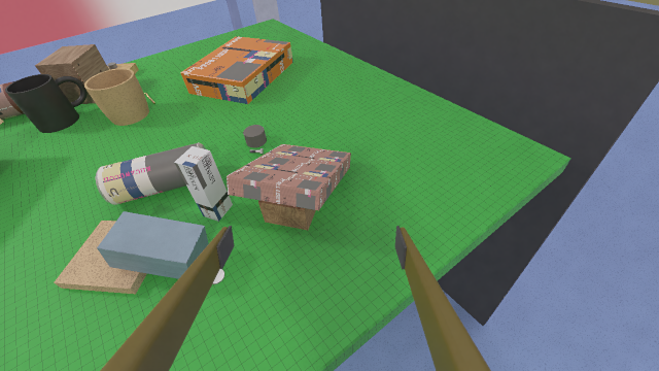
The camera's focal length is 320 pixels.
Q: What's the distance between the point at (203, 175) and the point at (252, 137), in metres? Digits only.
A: 0.151
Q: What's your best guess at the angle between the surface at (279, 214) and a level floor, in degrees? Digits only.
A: 90
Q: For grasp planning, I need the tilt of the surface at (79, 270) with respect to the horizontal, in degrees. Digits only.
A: 0
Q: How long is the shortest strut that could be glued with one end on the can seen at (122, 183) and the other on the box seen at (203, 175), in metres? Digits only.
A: 0.030
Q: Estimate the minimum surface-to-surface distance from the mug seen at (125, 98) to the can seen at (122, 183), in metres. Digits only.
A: 0.168
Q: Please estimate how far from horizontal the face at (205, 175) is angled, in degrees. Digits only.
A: 90
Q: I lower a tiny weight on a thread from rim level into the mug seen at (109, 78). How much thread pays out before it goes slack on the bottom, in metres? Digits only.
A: 0.071
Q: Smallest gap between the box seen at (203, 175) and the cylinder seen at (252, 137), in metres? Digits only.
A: 0.114
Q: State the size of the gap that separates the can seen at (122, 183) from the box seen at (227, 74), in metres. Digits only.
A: 0.169
